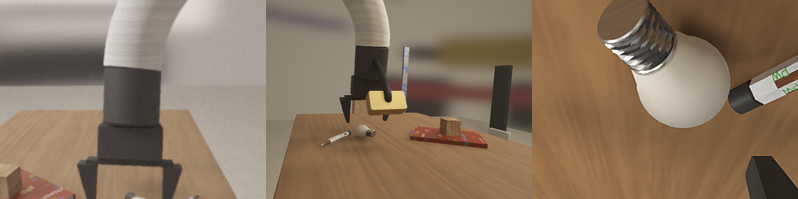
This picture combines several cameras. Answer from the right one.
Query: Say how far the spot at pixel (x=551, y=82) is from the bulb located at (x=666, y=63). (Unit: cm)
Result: 6.5 centimeters.
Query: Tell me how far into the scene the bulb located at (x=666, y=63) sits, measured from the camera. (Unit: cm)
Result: 10.8 centimeters.
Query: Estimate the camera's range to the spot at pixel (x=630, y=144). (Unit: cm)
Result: 20.4 centimeters.
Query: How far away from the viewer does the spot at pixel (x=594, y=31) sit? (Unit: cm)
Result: 12.9 centimeters.
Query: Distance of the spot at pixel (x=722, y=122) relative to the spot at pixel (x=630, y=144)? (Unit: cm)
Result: 5.1 centimeters.
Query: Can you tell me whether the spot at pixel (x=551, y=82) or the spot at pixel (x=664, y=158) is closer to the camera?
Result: The spot at pixel (x=551, y=82).
